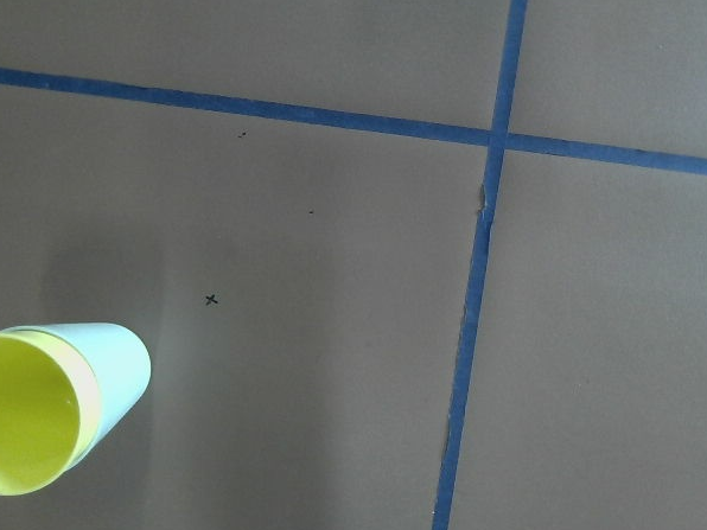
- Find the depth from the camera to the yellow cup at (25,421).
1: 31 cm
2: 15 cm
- 1
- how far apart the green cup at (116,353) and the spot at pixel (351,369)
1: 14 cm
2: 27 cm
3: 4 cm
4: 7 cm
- 1
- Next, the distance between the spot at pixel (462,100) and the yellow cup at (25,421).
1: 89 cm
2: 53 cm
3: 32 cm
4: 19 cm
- 3
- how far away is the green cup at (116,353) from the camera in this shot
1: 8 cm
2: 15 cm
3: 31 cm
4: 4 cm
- 3
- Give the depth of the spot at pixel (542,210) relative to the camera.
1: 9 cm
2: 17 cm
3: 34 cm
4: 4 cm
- 3
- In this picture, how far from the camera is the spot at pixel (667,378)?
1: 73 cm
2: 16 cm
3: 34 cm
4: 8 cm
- 3
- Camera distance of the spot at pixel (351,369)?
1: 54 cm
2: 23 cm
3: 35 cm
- 3
